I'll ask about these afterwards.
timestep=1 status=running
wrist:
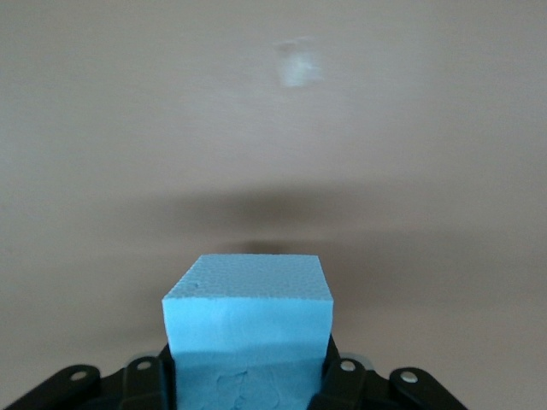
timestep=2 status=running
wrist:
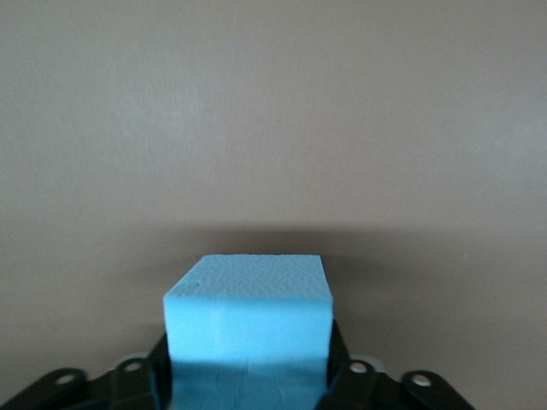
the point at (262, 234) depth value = 7 inches
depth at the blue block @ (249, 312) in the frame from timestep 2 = 5 inches
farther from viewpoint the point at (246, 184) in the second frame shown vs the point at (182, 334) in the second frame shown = the point at (246, 184) in the second frame shown
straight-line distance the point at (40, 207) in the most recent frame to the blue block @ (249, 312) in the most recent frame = 5 inches
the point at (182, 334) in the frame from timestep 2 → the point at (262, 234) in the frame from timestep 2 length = 3 inches
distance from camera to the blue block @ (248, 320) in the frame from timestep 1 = 5 inches
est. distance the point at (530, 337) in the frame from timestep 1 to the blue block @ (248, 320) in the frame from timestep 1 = 10 inches
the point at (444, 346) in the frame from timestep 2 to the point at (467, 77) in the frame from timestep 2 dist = 6 inches
